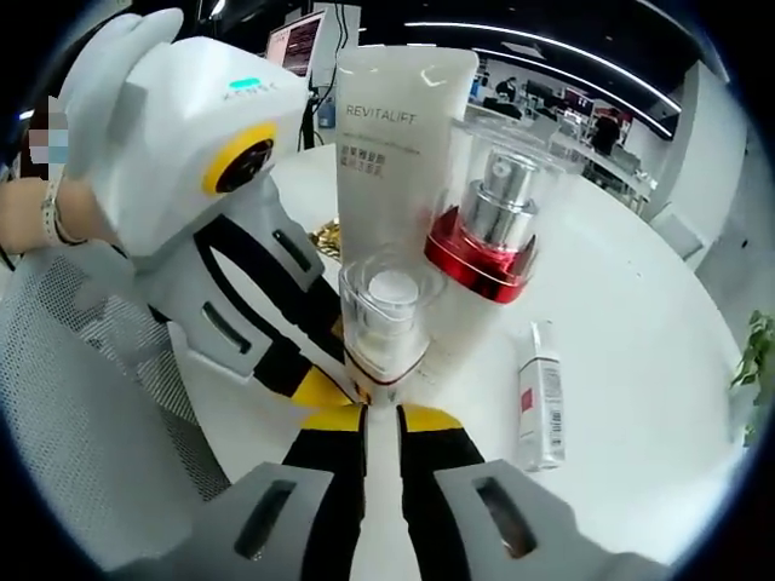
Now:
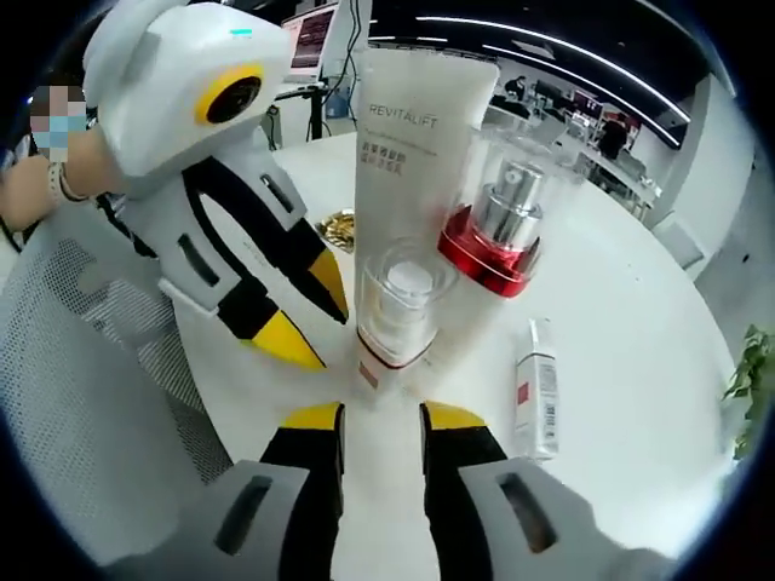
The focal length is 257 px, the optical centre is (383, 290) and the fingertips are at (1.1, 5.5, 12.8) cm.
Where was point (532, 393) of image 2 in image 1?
[536, 400]
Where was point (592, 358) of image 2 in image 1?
[597, 358]
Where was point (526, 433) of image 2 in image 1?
[531, 442]
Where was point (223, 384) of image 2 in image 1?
[221, 407]
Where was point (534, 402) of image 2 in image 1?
[539, 409]
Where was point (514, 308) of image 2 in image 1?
[512, 311]
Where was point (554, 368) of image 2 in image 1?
[558, 372]
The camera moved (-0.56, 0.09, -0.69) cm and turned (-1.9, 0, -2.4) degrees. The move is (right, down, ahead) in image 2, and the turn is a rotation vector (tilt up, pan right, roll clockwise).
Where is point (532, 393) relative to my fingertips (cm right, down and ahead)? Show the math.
In image 1: (536, 400)
Lens distortion: too large to triangulate
Depth ~ 15.3 cm
Right of the camera ~ 10.8 cm
Down from the camera ~ 7.5 cm
From the fingertips = (right, down, depth) - fingertips = (10.8, 7.5, 15.3) - (1.1, 5.5, 12.8) = (9.7, 2.0, 2.5) cm
Would closing now pinch that exact spot? no
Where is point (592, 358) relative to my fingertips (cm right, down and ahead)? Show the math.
In image 1: (597, 358)
Lens distortion: too large to triangulate
Depth ~ 20.1 cm
Right of the camera ~ 22.5 cm
Down from the camera ~ 7.3 cm
From the fingertips = (right, down, depth) - fingertips = (22.5, 7.3, 20.1) - (1.1, 5.5, 12.8) = (21.4, 1.8, 7.3) cm
Would closing now pinch that exact spot? no
